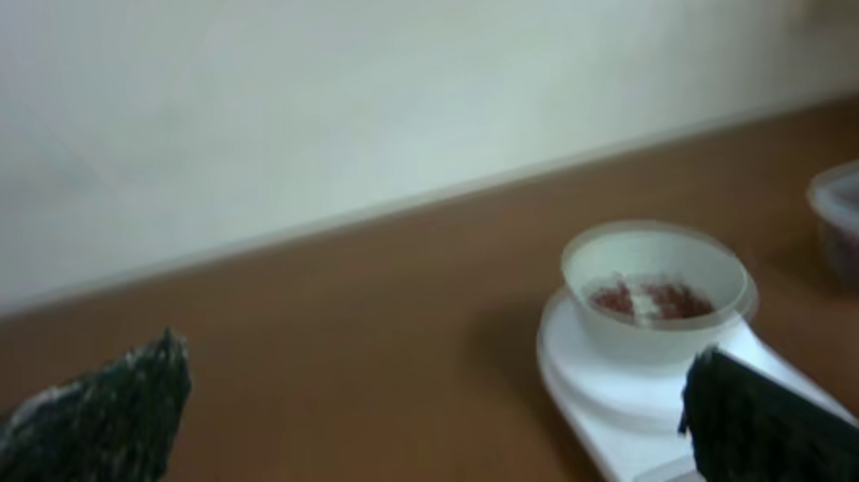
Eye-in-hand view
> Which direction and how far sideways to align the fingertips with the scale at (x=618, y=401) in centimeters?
right by 11.0
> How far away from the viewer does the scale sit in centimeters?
33.6
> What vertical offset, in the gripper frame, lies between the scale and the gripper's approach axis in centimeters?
down by 19.8
